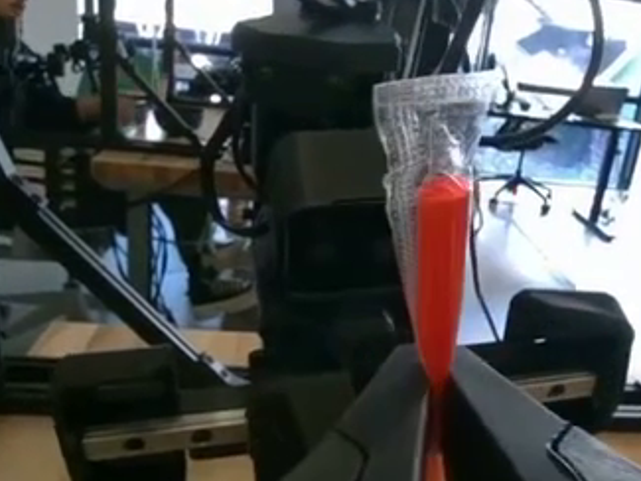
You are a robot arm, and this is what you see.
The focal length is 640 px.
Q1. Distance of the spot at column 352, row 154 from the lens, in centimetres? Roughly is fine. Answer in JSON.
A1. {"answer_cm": 20}

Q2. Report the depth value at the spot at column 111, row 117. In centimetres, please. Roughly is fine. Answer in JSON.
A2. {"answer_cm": 168}

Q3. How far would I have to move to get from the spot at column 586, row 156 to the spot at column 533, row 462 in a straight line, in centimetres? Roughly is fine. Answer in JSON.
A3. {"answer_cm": 504}

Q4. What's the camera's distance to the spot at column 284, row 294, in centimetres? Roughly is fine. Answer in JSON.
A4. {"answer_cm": 22}

